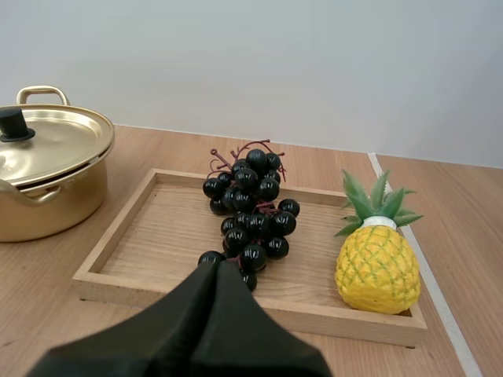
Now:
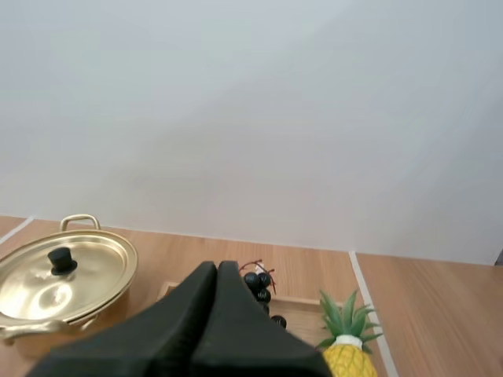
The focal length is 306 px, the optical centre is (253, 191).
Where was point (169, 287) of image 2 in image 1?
[156, 175]
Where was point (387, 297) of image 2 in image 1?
[414, 196]
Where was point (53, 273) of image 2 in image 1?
[3, 140]
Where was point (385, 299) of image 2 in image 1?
[412, 198]
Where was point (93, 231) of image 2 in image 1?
[60, 106]
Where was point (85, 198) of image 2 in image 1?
[55, 83]
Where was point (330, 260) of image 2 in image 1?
[346, 160]
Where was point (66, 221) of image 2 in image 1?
[25, 92]
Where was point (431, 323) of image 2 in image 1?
[466, 222]
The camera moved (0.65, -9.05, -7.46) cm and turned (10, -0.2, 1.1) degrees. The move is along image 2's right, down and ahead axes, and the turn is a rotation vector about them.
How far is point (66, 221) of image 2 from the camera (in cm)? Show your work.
Same point in image 1: (25, 92)
Lens distortion: small
Without the rotation = (25, 92) rotated by (-10, 0.2, -1.1) degrees = (34, 153)
Disparity in y = 153 - 221 = -68 px
Pixels from centre = 153 - 191 = -38 px
Depth = (focal length · move down - pixels from centre · move ahead) / disparity = (306 · (-9.05) - (-38) · (-7.46)) / (-68) = (-2769.3 - 283.48) / (-68) = -3052.78 / (-68) = 44.9 cm
